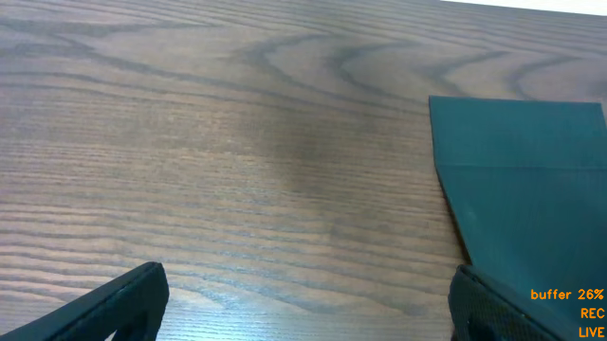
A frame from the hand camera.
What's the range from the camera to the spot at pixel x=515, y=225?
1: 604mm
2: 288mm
2: 288mm

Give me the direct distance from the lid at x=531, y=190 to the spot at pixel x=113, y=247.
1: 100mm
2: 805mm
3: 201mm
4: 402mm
4: 402mm

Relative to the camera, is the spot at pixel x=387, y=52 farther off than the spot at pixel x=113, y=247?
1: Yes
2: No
1: Yes

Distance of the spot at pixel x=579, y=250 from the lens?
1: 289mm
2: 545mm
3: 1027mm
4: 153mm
1: 289mm

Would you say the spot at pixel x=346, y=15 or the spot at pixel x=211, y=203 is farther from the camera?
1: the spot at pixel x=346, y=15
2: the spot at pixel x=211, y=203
1: the spot at pixel x=346, y=15

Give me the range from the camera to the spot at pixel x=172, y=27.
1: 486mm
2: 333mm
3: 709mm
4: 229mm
2: 333mm

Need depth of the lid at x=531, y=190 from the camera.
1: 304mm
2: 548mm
1: 304mm

